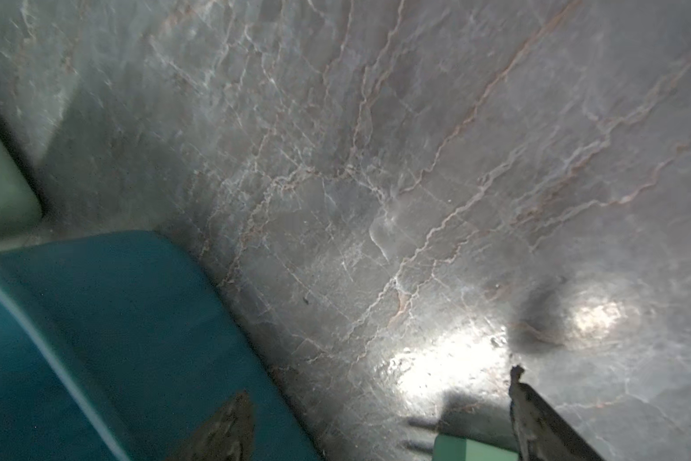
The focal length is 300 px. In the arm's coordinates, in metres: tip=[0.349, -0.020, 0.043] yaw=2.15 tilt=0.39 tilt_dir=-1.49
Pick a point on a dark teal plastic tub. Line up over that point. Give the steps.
Dark teal plastic tub: at (105, 353)
Going straight down, the gripper lands at: (407, 354)
Error right in the image ≈ -0.089 m
Error up in the image ≈ 0.015 m
Image right, in the arm's axes = (cos(yaw), sin(yaw)) = (cos(2.15), sin(2.15)) = (-0.547, 0.837)
Image up, in the arm's axes = (-sin(yaw), cos(yaw)) = (-0.837, -0.547)
Move = error right × image right + error up × image up = -0.089 × (-0.547, 0.837) + 0.015 × (-0.837, -0.547) = (0.036, -0.083) m
New position = tip + move = (0.349, -0.020) + (0.036, -0.083) = (0.385, -0.103) m
Distance to move = √(0.036² + (-0.083)²) = 0.090 m
Already lined up (within 0.02 m)? 0.090 ≥ 0.02, so no
